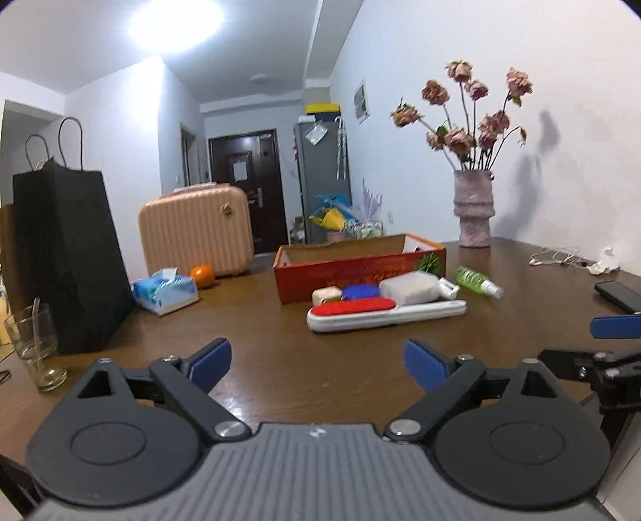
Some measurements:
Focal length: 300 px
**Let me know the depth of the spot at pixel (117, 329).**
approximately 47.6 centimetres

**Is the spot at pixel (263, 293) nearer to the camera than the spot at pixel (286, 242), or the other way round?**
the spot at pixel (263, 293)

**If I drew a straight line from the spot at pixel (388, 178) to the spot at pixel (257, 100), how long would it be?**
approximately 333.6 centimetres

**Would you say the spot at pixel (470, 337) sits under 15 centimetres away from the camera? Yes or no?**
no

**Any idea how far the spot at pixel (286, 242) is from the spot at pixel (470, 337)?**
approximately 491.0 centimetres

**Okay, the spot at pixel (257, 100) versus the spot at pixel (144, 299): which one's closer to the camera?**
the spot at pixel (144, 299)

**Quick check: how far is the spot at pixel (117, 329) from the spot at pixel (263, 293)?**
approximately 31.8 centimetres

